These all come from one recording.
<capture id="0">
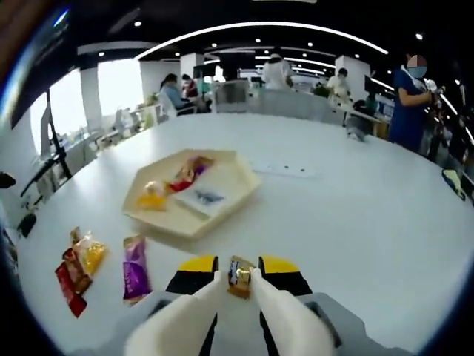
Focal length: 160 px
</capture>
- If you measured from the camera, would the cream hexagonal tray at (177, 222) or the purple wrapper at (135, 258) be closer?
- The purple wrapper.
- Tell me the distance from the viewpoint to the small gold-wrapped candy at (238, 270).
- About 114mm.
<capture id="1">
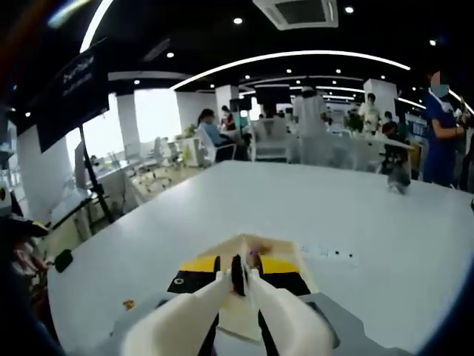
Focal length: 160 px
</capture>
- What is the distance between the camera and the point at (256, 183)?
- About 654mm.
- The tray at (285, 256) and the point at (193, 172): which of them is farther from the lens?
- The point at (193, 172).
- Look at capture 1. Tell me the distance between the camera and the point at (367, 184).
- About 504mm.
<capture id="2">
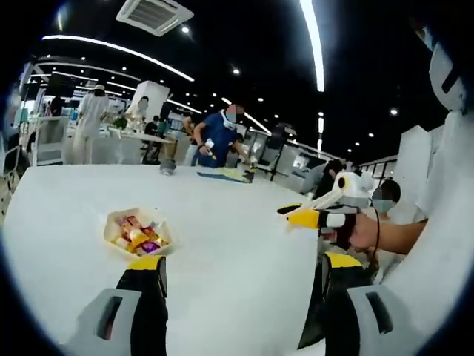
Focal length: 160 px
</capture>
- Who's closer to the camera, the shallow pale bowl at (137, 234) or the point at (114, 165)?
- The shallow pale bowl at (137, 234).
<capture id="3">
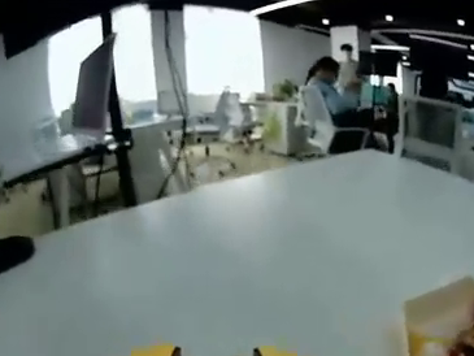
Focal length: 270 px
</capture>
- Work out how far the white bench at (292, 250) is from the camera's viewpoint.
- About 336mm.
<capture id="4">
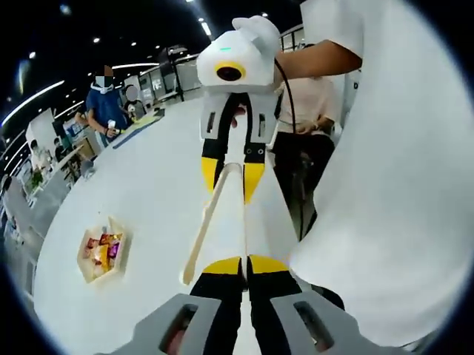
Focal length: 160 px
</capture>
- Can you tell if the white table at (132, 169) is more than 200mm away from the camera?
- Yes.
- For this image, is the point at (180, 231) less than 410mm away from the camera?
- Yes.
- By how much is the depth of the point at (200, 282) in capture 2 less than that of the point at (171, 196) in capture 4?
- 102mm.
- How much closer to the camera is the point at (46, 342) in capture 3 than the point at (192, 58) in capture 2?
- 2683mm.
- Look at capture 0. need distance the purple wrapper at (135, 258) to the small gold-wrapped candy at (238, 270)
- About 113mm.
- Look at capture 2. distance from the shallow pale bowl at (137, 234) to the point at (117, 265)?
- About 99mm.
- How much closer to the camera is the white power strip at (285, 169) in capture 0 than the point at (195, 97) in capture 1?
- 5045mm.
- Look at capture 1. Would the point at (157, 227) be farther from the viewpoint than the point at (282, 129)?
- No.
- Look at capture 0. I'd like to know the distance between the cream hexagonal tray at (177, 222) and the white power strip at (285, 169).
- About 222mm.
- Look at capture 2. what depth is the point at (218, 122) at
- About 1629mm.
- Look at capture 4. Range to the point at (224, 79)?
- About 123mm.
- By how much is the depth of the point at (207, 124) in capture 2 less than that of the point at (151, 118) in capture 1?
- 2547mm.
